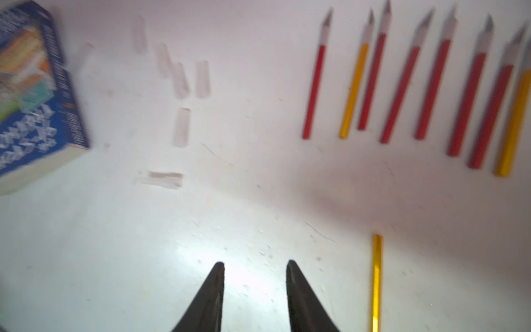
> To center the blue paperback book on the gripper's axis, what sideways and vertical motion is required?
Jog 240 millimetres to the left and 22 millimetres up.
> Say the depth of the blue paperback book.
About 207 millimetres.
